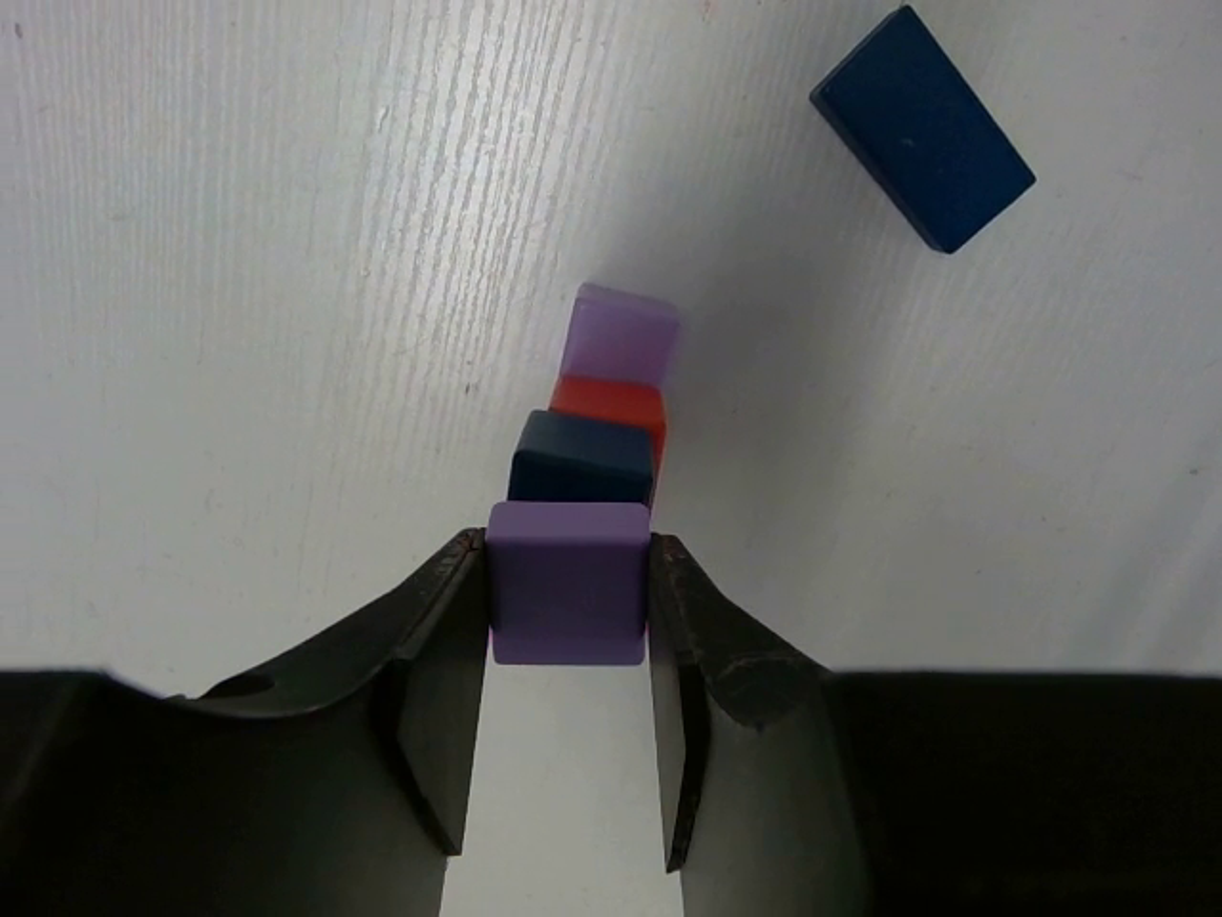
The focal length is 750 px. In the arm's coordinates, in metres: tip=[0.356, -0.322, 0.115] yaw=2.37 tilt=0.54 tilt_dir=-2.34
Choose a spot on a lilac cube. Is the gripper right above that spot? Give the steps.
Lilac cube: pixel (566, 562)
Where the gripper would land: (569, 550)
Offset right in the picture ≈ -0.001 m
Offset up in the picture ≈ 0.004 m
Picture right, in the arm's axes = (cos(yaw), sin(yaw)) = (cos(2.37), sin(2.37)) = (-0.717, 0.697)
Picture up, in the arm's axes = (-sin(yaw), cos(yaw)) = (-0.697, -0.717)
Move = offset right × picture right + offset up × picture up = -0.001 × (-0.717, 0.697) + 0.004 × (-0.697, -0.717) = (-0.002, -0.004) m
Goal = tip + move = (0.356, -0.322) + (-0.002, -0.004) = (0.354, -0.326) m
Distance to move = √((-0.002)² + (-0.004)²) = 0.004 m
Lined up (within 0.02 m)? 0.004 < 0.02, so yes
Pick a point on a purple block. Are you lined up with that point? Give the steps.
Purple block: pixel (621, 333)
Where the gripper would land: (569, 550)
Offset right in the picture ≈ 0.011 m
Offset up in the picture ≈ 0.032 m
Picture right, in the arm's axes = (cos(yaw), sin(yaw)) = (cos(2.37), sin(2.37)) = (-0.717, 0.697)
Picture up, in the arm's axes = (-sin(yaw), cos(yaw)) = (-0.697, -0.717)
Move = offset right × picture right + offset up × picture up = 0.011 × (-0.717, 0.697) + 0.032 × (-0.697, -0.717) = (-0.030, -0.015) m
Goal = tip + move = (0.356, -0.322) + (-0.030, -0.015) = (0.326, -0.337) m
Distance to move = √((-0.030)² + (-0.015)²) = 0.034 m
Lined up (within 0.02 m)? 0.034 ≥ 0.02, so no
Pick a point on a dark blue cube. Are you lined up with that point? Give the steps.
Dark blue cube: pixel (898, 100)
Where the gripper would land: (569, 550)
Offset right in the picture ≈ 0.085 m
Offset up in the picture ≈ 0.091 m
Picture right, in the arm's axes = (cos(yaw), sin(yaw)) = (cos(2.37), sin(2.37)) = (-0.717, 0.697)
Picture up, in the arm's axes = (-sin(yaw), cos(yaw)) = (-0.697, -0.717)
Move = offset right × picture right + offset up × picture up = 0.085 × (-0.717, 0.697) + 0.091 × (-0.697, -0.717) = (-0.124, -0.006) m
Goal = tip + move = (0.356, -0.322) + (-0.124, -0.006) = (0.232, -0.328) m
Distance to move = √((-0.124)² + (-0.006)²) = 0.124 m
Lined up (within 0.02 m)? 0.124 ≥ 0.02, so no
